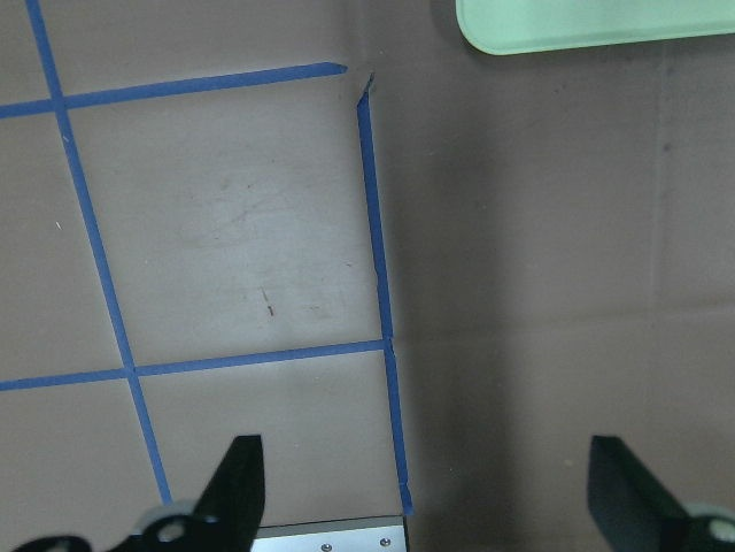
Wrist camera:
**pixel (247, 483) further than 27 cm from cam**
no

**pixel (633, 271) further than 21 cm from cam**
yes

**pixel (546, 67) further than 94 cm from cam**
no

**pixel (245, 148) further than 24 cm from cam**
yes

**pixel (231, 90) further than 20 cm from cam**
yes

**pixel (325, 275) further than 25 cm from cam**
yes

